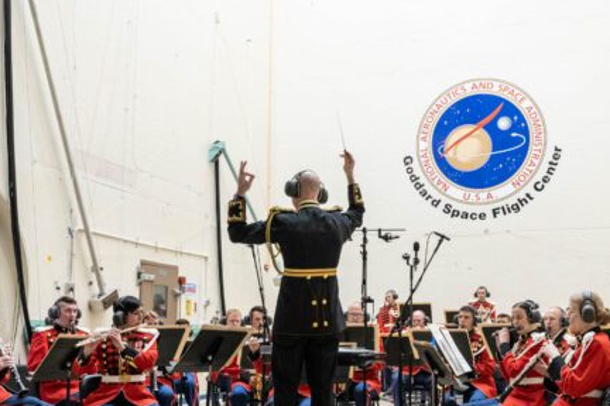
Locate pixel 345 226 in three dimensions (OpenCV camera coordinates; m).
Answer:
(0.24, 0.14, 4.15)

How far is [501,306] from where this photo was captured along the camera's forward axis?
39.9 feet

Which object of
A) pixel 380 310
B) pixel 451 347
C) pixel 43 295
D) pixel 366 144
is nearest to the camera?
pixel 451 347

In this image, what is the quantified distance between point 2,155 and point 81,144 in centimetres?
125

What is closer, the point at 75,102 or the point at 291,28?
the point at 75,102

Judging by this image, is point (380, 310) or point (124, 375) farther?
point (380, 310)

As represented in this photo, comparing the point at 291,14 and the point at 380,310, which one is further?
the point at 291,14

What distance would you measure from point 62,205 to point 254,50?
20.0ft

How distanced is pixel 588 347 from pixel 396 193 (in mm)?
9020

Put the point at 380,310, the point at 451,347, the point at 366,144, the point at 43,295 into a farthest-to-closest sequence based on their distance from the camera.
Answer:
the point at 366,144
the point at 380,310
the point at 43,295
the point at 451,347

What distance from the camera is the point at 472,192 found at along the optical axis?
1264 cm

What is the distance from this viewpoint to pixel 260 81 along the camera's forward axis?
14.0 meters

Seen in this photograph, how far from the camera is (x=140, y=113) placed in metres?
10.5

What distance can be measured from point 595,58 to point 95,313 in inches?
360

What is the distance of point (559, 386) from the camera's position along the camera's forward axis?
14.4 feet

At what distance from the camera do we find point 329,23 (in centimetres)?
1408

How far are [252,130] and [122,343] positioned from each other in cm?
859

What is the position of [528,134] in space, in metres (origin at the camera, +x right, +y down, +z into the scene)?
(3.94, -1.20, 12.42)

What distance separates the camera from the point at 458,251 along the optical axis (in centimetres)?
1258

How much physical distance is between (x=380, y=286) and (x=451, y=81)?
13.0 feet

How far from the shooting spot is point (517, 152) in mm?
12439

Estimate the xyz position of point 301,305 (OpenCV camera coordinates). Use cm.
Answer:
(-2, 57, 398)

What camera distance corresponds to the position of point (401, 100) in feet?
43.7
